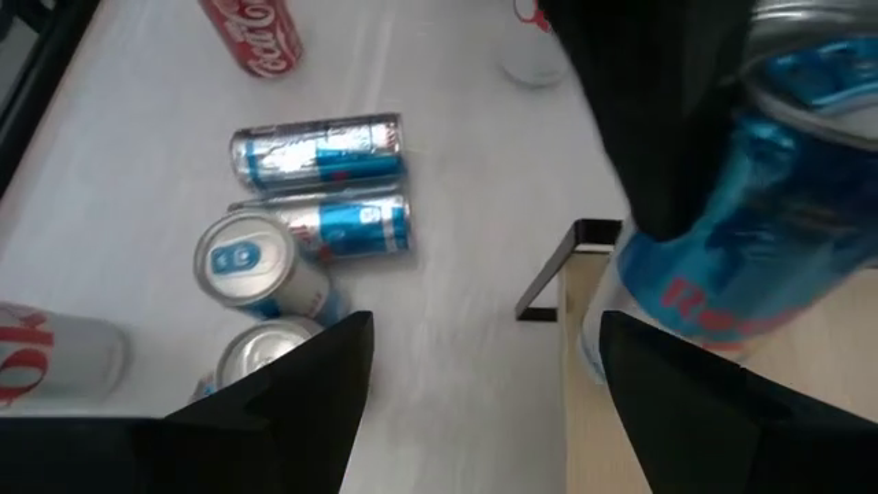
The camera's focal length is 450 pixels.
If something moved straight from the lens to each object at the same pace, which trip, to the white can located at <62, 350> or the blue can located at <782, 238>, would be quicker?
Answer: the blue can
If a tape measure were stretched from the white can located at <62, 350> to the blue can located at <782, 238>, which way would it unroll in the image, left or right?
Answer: right
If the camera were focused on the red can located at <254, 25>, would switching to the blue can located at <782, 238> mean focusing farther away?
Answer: no
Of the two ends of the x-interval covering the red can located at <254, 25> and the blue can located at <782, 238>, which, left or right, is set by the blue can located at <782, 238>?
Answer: right
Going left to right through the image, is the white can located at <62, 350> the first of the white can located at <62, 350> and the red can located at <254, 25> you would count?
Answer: yes
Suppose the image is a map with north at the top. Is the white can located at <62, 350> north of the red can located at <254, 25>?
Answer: no
